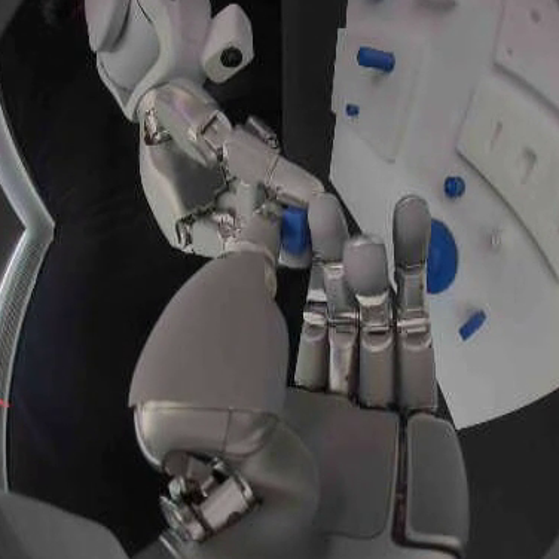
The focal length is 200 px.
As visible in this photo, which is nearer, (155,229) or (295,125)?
(295,125)

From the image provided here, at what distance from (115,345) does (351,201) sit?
83.7 cm

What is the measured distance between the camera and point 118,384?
0.525m

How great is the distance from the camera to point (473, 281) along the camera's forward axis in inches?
4.84

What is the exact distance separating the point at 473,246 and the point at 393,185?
111 mm

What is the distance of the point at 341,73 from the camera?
21.4cm

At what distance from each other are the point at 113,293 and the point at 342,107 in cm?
97.5

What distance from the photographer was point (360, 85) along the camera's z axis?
0.613ft

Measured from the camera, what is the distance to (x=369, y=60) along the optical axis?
0.129 metres

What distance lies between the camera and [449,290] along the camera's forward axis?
152mm

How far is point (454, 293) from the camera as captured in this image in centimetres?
14.6

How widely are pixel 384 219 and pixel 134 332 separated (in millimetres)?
804

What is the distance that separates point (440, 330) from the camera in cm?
17.1

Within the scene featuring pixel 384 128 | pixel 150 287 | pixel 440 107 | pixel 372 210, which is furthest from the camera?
pixel 150 287

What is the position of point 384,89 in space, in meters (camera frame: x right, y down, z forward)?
(0.106, -0.158, 0.157)

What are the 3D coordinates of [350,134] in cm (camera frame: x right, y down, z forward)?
(10.1, -17.0, 25.6)

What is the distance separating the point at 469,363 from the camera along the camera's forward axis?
0.442 ft

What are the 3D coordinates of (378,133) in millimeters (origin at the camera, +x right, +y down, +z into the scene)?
(111, -134, 191)

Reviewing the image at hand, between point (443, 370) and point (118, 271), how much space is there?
112.2cm

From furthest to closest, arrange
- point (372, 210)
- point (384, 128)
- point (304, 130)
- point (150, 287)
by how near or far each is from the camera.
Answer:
point (150, 287) > point (304, 130) > point (372, 210) > point (384, 128)

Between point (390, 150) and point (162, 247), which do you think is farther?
point (162, 247)

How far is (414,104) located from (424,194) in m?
0.072

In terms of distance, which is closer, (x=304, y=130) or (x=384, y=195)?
(x=384, y=195)
